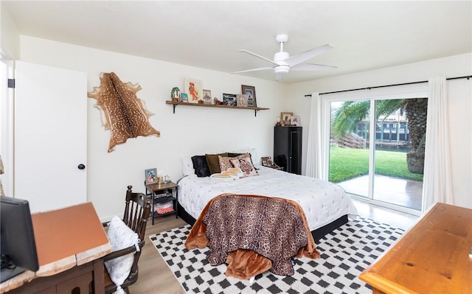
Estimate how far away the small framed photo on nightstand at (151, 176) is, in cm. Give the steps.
Edges: (151, 168), (151, 184)
Physical size ≈ 25.2 cm
Size in pixels = 184 - 168 = 16 px
Focal length ≈ 230 px
Depth = focal length × physical size / size in pixels = 230 × 25.2 / 16 = 362.2 cm
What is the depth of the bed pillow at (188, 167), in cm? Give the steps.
Edges: (186, 156), (189, 176)
Physical size ≈ 34.1 cm
Size in pixels = √((189 - 186)² + (176 - 156)²) = 20 px
Depth = focal length × physical size / size in pixels = 230 × 34.1 / 20 = 392.1 cm
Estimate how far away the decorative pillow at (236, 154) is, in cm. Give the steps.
Edges: (227, 153), (245, 153)
Physical size ≈ 33.9 cm
Size in pixels = 245 - 227 = 18 px
Depth = focal length × physical size / size in pixels = 230 × 33.9 / 18 = 433.2 cm
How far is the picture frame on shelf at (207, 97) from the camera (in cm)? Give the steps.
Edges: (207, 89), (207, 104)
Physical size ≈ 26.8 cm
Size in pixels = 104 - 89 = 15 px
Depth = focal length × physical size / size in pixels = 230 × 26.8 / 15 = 410.9 cm
